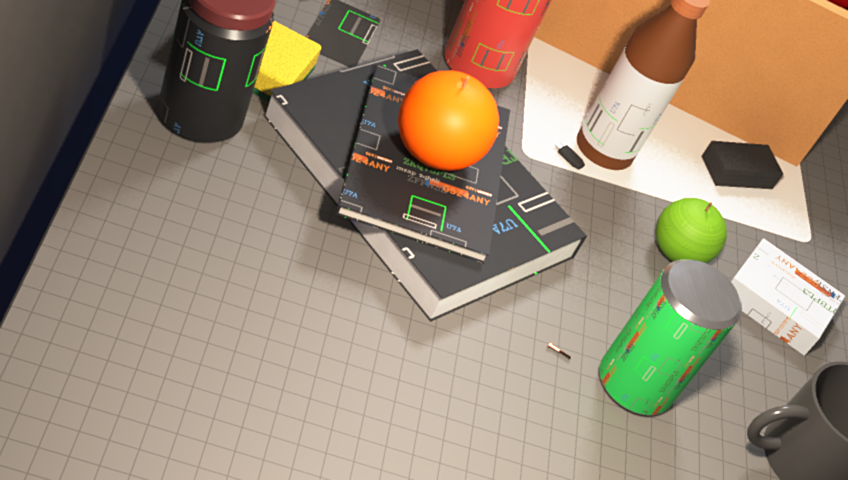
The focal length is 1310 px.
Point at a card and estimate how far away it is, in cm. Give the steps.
Pixel: (343, 32)
Opposite edges: (316, 19), (366, 44)
Span in the image = sqrt((366 - 316)**2 + (44 - 19)**2) = 56 px
Actual span ~ 5.3 cm
Distance from the camera = focal length * actual span / span in the image = 1310 * 5.3 / 56 = 124.0 cm
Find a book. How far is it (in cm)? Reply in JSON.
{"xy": [415, 186], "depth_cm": 106.3}
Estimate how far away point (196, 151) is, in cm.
107.0
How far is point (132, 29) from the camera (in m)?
1.272
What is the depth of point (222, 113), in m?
1.051
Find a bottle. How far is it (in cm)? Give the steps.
Pixel: (641, 85)
Opposite edges: (617, 62), (673, 94)
Span in the image = sqrt((673 - 617)**2 + (94 - 62)**2) = 64 px
Actual span ~ 5.6 cm
Distance from the camera = focal length * actual span / span in the image = 1310 * 5.6 / 64 = 114.6 cm
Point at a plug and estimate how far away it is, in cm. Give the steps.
Pixel: (570, 156)
Opposite edges: (557, 143), (581, 167)
Span in the image = sqrt((581 - 557)**2 + (167 - 143)**2) = 34 px
Actual span ~ 3.2 cm
Distance from the camera = focal length * actual span / span in the image = 1310 * 3.2 / 34 = 123.3 cm
